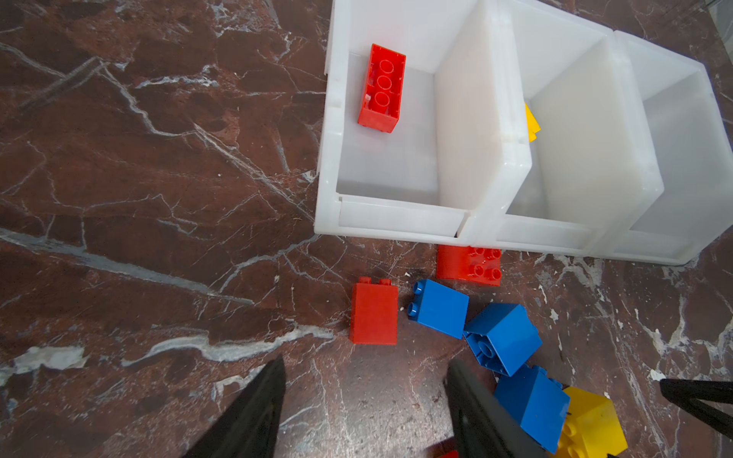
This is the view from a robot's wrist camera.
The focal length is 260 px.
red lego position in the image ... (373, 313)
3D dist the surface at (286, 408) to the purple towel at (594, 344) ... No purple towel in this image
